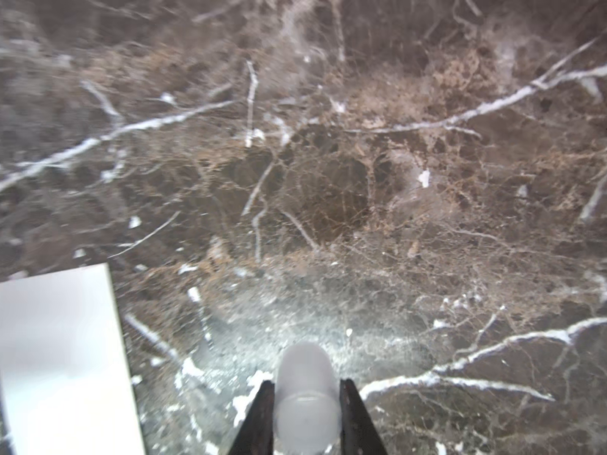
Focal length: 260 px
**Question:** is point <336, 266> further away than 13 centimetres from cam
**Answer:** yes

**Question:** What depth does the camera see point <69, 107> at?
**Answer:** 19.1 centimetres

**Question:** Distance of point <266, 352> from the lens?
**Answer:** 19.7 centimetres

**Question:** camera to point <502, 243> distance pls
**Answer:** 18.1 centimetres

**Question:** How far from the camera would you say point <248, 212> is?
**Answer:** 19.0 centimetres

**Question:** Estimate how far from the lens point <2, 72> is.
**Answer:** 19.2 centimetres

**Question:** What's the range from the camera to point <185, 220>?
**Answer:** 19.3 centimetres

